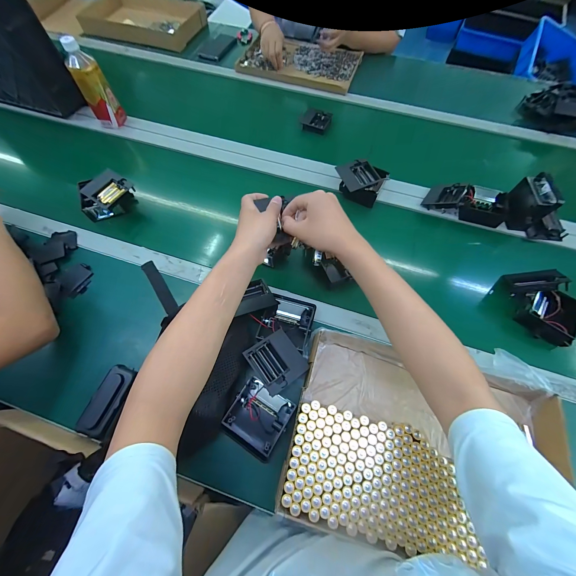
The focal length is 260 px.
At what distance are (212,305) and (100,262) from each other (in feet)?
1.16

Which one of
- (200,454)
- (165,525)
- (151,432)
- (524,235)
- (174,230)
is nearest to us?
(165,525)

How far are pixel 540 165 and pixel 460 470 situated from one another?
151.9 centimetres

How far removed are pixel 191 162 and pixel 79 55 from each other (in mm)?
394

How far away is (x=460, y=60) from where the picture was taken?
1491 millimetres

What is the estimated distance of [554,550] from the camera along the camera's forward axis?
0.18 meters

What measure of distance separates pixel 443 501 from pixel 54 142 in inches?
54.98

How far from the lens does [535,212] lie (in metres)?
0.54

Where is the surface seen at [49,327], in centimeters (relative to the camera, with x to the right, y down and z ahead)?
(-39.5, 6.6, 42.4)

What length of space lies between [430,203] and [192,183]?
2.789ft

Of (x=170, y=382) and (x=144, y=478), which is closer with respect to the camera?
(x=144, y=478)

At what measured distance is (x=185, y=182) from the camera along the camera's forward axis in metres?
1.00

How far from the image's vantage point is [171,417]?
0.30 m

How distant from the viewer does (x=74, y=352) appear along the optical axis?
46.6cm

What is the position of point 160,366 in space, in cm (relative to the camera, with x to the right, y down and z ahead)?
(-15.0, 9.2, 30.1)

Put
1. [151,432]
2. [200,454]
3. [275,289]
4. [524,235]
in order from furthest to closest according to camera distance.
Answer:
[524,235], [275,289], [200,454], [151,432]

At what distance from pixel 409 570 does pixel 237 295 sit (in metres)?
0.33

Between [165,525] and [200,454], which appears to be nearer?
[165,525]

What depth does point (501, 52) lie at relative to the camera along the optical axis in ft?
4.42

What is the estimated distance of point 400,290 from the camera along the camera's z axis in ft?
1.11

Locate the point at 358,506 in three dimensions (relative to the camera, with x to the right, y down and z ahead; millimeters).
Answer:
(92, 288, 338)

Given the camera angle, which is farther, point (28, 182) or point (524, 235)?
point (28, 182)

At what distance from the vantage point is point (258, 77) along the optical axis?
0.91 m
